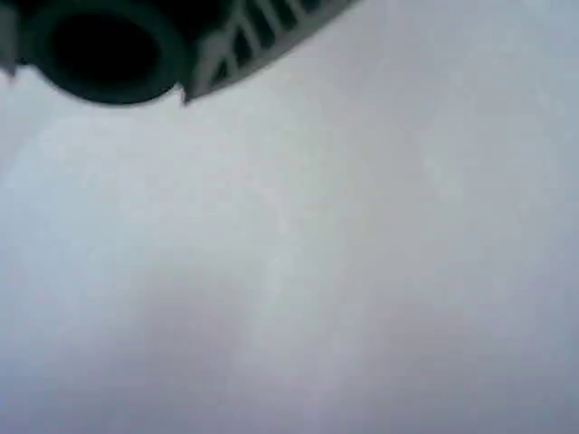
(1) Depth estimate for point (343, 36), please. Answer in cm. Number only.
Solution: 16.7
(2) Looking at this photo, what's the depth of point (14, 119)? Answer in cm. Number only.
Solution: 19.1
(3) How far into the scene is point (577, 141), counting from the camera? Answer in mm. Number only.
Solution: 178
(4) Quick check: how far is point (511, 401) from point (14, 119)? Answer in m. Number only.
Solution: 0.305
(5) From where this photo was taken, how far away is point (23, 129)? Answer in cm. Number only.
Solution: 19.2
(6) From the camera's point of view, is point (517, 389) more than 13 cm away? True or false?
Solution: true
